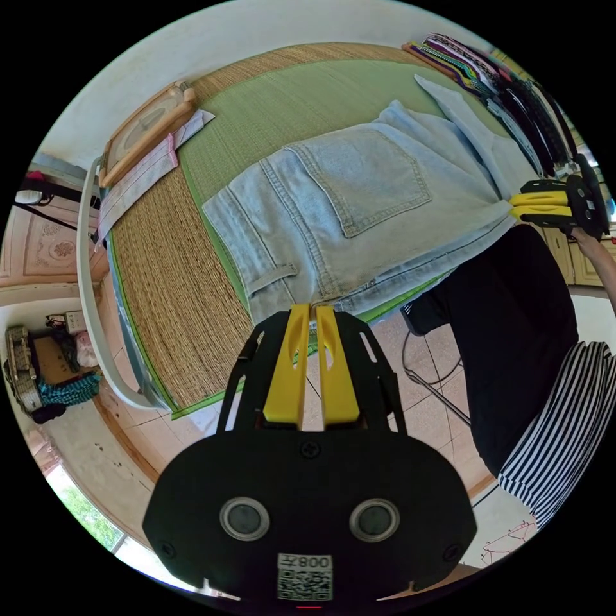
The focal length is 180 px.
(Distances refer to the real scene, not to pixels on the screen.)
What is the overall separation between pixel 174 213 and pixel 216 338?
242 mm

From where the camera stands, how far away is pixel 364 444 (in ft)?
0.15

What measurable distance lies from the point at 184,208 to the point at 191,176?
2.77 inches

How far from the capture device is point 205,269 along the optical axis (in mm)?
250

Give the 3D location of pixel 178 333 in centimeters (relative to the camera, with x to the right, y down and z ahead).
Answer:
(-22.7, 3.4, 25.8)

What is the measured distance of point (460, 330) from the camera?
305mm

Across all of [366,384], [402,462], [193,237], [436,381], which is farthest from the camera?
[436,381]

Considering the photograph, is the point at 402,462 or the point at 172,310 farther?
the point at 172,310

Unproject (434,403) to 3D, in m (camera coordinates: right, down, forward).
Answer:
(0.726, 0.537, 0.852)

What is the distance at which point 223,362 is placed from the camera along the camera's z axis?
0.26 m

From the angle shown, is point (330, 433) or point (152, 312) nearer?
point (330, 433)

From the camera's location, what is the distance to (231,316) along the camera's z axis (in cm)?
25.4

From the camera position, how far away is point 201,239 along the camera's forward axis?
0.25 m

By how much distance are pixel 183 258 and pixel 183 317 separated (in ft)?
0.32

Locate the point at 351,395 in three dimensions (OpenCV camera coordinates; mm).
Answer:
(16, 34, 69)

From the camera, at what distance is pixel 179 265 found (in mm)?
250

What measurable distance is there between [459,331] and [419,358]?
1.936ft

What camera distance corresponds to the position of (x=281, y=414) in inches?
2.45

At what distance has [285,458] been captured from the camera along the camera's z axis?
0.145 feet

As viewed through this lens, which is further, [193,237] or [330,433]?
[193,237]

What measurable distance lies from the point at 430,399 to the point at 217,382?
109.2 cm

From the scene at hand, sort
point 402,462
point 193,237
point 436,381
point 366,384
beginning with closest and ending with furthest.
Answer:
point 402,462
point 366,384
point 193,237
point 436,381

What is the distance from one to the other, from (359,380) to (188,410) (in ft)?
1.14
